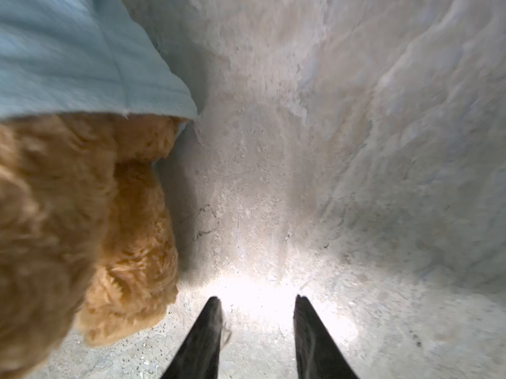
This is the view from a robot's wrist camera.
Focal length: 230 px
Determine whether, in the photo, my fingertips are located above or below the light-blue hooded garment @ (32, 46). Below.
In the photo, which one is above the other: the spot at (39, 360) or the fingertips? The fingertips.
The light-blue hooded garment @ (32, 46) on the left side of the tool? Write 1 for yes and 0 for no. 1
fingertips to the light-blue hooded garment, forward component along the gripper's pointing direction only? 3.4 centimetres.
